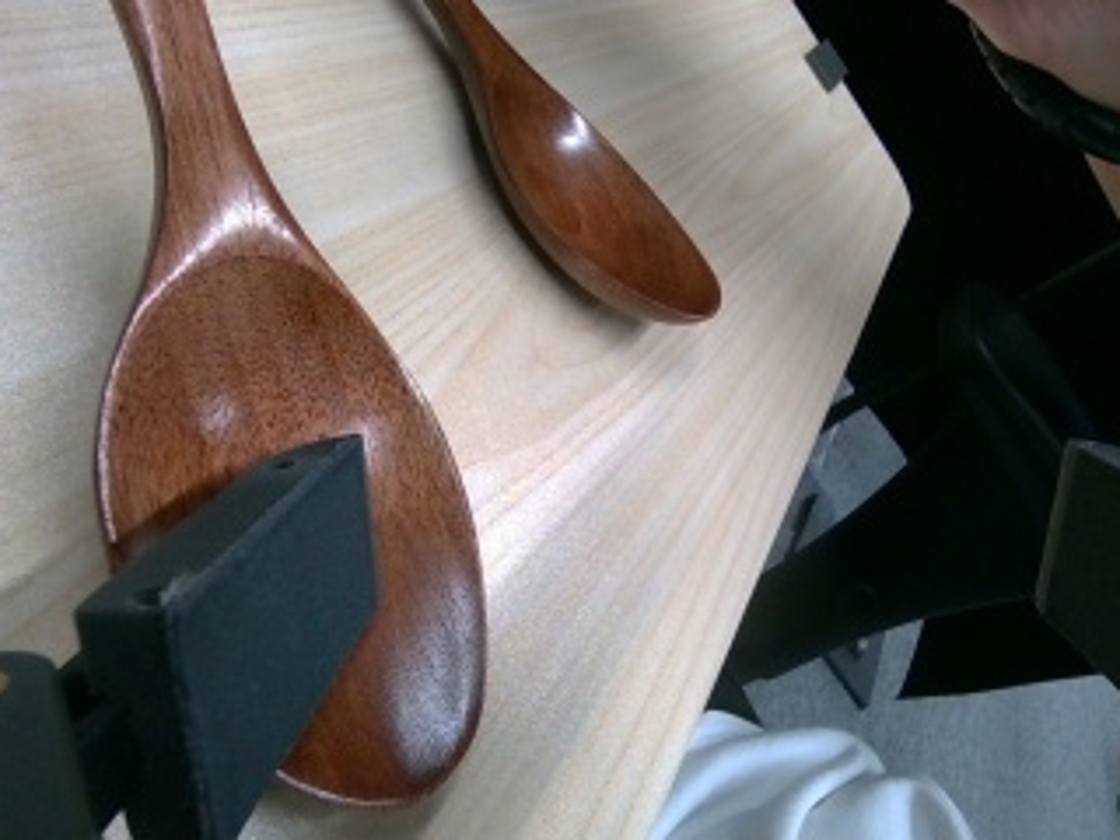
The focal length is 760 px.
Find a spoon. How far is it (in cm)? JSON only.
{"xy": [257, 372], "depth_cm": 8.3}
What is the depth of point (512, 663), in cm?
11.6
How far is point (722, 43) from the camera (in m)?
0.283
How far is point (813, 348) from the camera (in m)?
0.237
